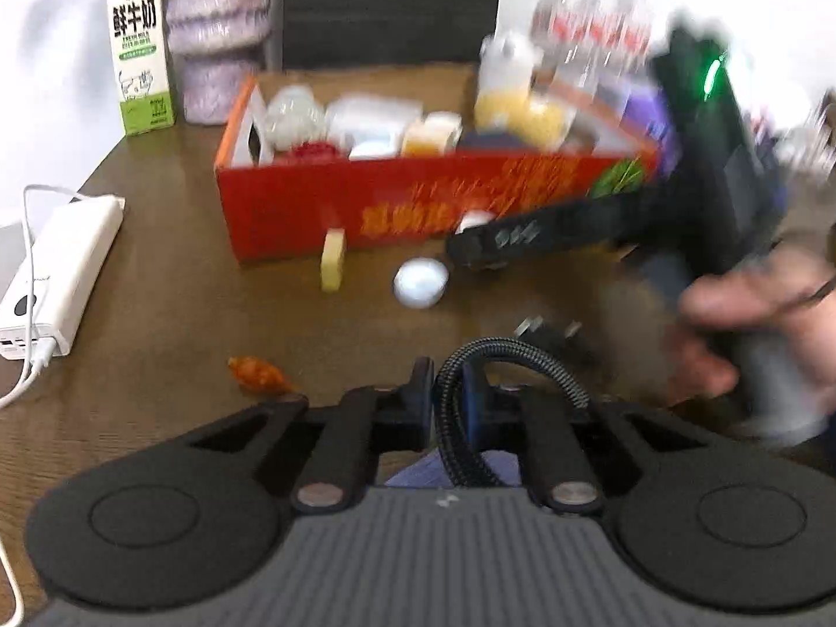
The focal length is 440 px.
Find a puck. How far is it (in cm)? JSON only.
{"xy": [421, 282], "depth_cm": 25.4}
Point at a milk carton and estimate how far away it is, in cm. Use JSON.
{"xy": [139, 46], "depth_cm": 36.9}
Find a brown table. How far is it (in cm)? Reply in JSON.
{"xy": [163, 326], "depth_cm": 21.3}
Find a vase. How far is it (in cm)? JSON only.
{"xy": [218, 29], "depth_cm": 37.5}
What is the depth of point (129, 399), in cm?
17.1
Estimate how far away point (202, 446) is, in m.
0.070
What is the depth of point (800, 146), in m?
0.618
